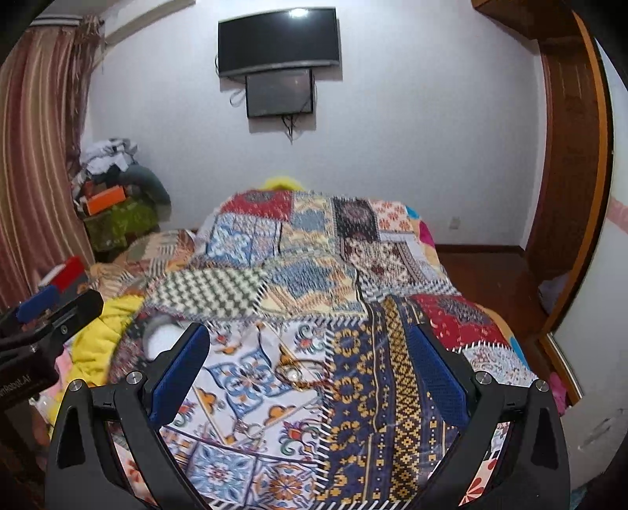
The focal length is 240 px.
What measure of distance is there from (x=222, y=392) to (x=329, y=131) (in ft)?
4.773

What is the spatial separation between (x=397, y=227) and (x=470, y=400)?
2.565 feet

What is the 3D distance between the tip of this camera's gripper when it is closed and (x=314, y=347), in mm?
212

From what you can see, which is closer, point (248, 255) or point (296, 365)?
point (296, 365)

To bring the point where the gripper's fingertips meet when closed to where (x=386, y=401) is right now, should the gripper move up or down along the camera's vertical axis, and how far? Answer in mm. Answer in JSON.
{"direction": "down", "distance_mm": 115}

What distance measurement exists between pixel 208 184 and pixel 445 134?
5.424 ft

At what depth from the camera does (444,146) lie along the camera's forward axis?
4.267 ft

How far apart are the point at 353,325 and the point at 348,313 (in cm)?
2.4

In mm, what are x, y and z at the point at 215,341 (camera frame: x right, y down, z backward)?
(-141, 127, -346)

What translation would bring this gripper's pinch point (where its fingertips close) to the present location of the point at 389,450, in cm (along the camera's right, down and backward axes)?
(7.6, 13.9, -3.3)

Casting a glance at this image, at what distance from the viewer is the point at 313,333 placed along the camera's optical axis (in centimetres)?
33.8

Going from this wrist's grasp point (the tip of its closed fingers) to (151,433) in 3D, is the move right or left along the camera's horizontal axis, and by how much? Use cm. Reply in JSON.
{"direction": "left", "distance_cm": 4.2}

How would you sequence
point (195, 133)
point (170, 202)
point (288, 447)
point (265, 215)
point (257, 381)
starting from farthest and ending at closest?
point (170, 202) → point (195, 133) → point (265, 215) → point (257, 381) → point (288, 447)

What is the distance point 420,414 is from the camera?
0.178 metres

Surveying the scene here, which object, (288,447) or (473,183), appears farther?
(473,183)

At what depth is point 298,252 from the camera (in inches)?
25.40

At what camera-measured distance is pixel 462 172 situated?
4.509ft

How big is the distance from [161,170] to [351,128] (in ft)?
4.458

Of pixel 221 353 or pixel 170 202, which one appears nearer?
pixel 221 353

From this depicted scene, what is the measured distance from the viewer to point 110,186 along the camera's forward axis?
113.8 cm

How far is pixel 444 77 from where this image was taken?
1.043 metres

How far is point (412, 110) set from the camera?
120.6cm

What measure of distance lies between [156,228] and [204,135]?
84.2 cm

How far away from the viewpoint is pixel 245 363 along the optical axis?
31.0 centimetres

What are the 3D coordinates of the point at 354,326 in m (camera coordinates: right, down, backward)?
(0.070, 0.098, -0.340)

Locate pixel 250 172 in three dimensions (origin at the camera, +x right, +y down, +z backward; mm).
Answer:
(-363, -574, -1491)

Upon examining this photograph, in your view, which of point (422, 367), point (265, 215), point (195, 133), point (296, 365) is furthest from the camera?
point (195, 133)
